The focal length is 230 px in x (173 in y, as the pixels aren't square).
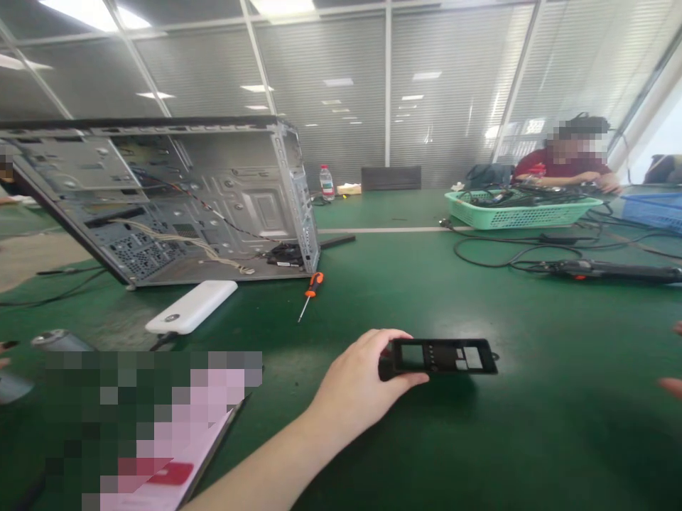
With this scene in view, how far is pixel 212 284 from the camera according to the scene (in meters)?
0.483

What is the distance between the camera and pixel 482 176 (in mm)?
1126

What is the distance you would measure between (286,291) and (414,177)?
170.6cm

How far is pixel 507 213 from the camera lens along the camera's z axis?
62.1 cm

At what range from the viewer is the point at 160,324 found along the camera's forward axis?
0.370 metres

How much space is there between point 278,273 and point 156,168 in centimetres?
37.5

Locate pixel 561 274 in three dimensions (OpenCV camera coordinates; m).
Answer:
(0.437, 0.049, 0.403)

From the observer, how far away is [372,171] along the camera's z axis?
5.784ft

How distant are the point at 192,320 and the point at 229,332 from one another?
6.7 cm

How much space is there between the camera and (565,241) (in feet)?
1.794

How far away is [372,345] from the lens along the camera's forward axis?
9.18 inches

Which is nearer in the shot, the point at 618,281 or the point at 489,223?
the point at 618,281

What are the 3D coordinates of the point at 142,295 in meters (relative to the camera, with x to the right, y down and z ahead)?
(-0.419, 0.113, 0.524)

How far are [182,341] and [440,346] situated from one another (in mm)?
373

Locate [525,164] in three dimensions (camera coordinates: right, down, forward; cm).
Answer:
(121.0, -79.2, 137.9)

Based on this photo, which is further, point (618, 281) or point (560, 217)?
point (560, 217)

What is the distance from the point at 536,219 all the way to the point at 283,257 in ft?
2.462

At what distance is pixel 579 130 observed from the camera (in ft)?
3.998

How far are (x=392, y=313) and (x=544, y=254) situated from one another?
447 millimetres

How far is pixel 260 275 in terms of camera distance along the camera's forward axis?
1.740 ft
